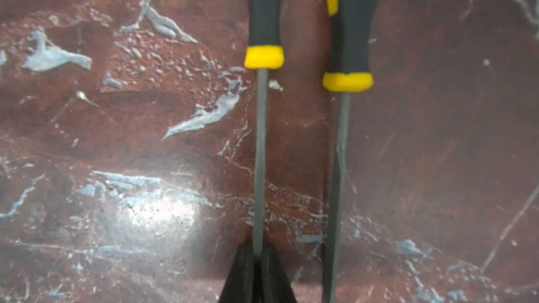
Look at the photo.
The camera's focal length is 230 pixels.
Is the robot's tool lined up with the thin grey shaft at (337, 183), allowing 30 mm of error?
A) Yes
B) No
B)
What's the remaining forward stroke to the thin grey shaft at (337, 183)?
0.6 cm.
